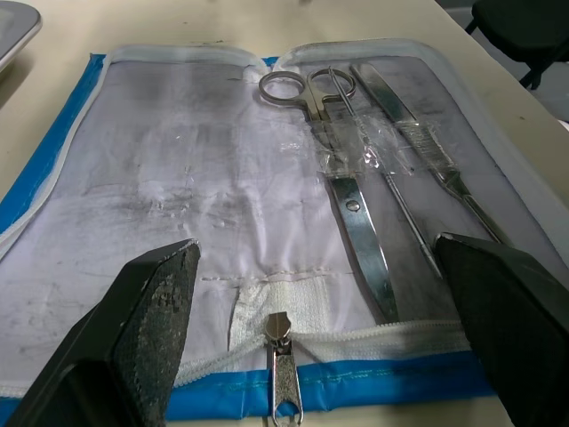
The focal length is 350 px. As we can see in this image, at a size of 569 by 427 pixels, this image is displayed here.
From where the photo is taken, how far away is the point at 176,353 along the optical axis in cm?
8.1

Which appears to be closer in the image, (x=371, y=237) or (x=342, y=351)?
(x=342, y=351)

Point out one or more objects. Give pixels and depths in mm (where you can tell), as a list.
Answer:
- clear strap (364, 158)
- scissors (341, 169): 123 mm

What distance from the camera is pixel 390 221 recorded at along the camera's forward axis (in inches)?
4.28

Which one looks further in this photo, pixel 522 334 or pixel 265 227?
pixel 265 227

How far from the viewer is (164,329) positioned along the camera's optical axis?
2.92 inches

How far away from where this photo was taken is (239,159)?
0.128 metres

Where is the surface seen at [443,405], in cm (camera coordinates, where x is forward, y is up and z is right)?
(7.9, -4.3, 3.6)

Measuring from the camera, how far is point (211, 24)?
0.692 feet

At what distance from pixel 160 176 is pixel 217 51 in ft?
0.306

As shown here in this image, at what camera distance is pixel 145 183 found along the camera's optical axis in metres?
0.121

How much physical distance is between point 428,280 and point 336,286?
0.026 meters

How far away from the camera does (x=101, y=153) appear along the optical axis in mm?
130

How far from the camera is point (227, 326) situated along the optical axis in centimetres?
9.0

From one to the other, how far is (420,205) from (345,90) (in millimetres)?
68

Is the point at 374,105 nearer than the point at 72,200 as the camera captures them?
No

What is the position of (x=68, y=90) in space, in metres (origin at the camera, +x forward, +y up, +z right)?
(0.166, 0.059, -0.104)

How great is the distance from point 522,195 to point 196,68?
0.148 metres
